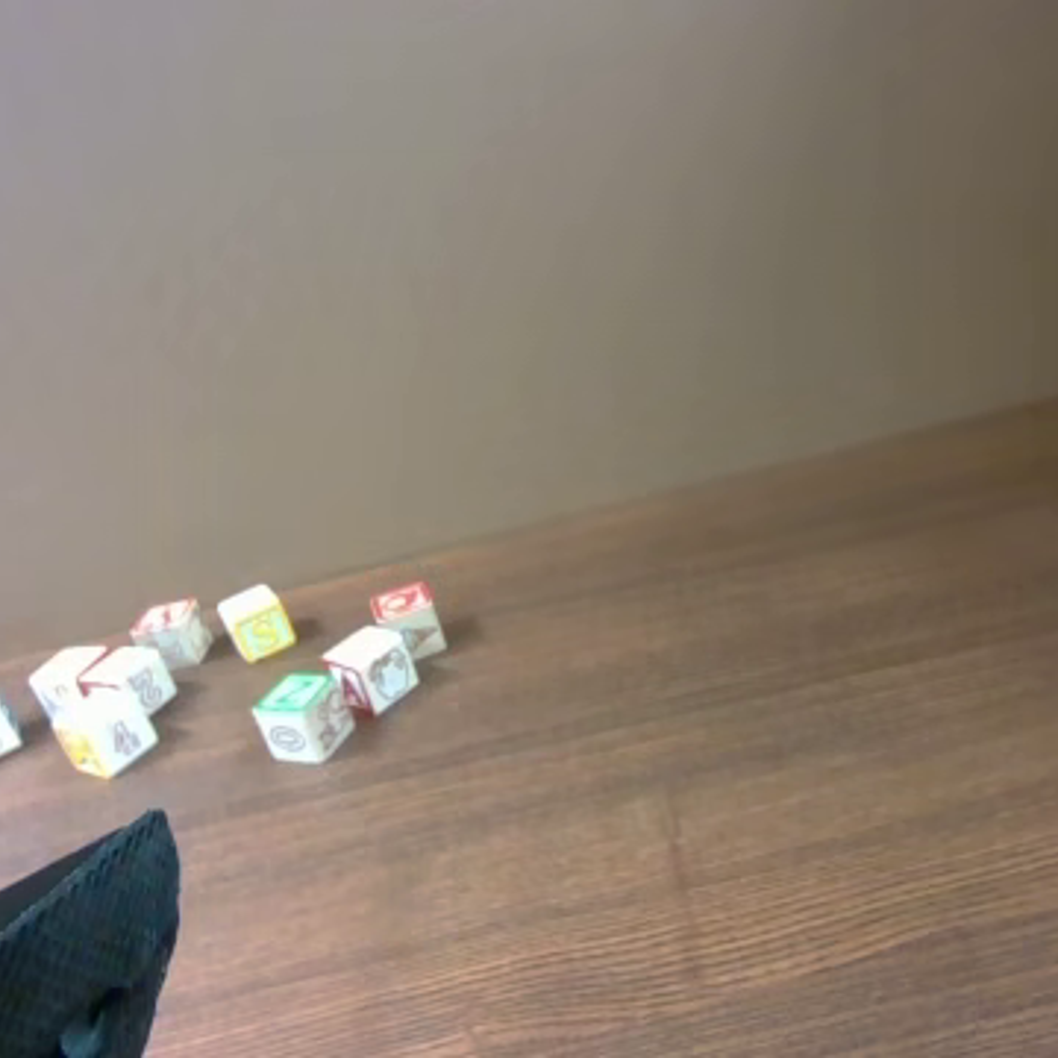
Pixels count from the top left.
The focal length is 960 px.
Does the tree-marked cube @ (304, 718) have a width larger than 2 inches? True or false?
false

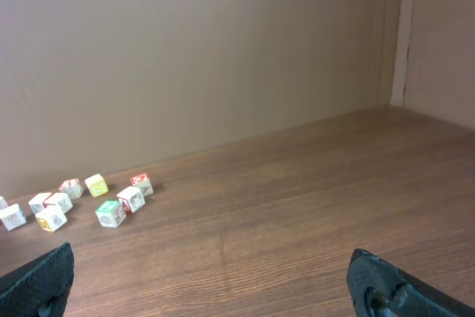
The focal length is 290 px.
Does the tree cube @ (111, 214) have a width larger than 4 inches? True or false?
false

